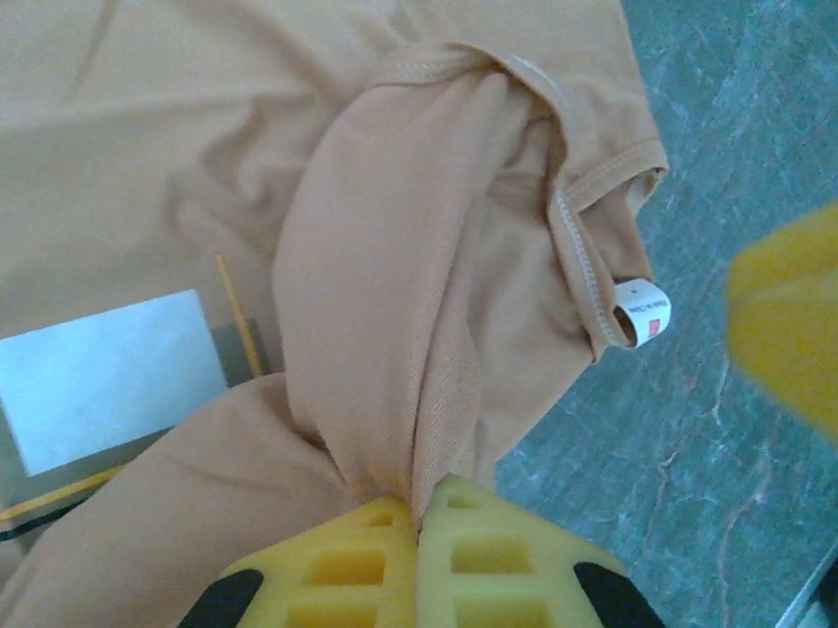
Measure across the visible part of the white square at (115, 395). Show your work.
Actual size ≈ 4.1 cm
Edge pixels: (89, 317), (130, 440)
Size in pixels = sqrt((130 - 89)^2 + (440 - 317)^2) = 130 px
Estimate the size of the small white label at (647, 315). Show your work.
Actual size ≈ 2.7 cm
Edge pixels: (634, 280), (655, 336)
Size in pixels = sqrt((655 - 634)^2 + (336 - 280)^2) = 60 px
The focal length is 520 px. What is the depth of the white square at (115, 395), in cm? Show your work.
Depth = focal length * actual size / size in pixels = 520 * 4.1 / 130 = 16.4 cm
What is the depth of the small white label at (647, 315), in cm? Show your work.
Depth = focal length * actual size / size in pixels = 520 * 2.7 / 60 = 23.4 cm
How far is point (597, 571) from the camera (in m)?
0.060
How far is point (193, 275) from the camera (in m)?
0.173
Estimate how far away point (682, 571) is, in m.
0.271
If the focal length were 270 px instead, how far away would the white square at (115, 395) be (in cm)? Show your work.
Depth = focal length * actual size / size in pixels = 270 * 4.1 / 130 = 8.5 cm
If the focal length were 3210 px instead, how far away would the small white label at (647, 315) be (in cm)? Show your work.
Depth = focal length * actual size / size in pixels = 3210 * 2.7 / 60 = 144.4 cm
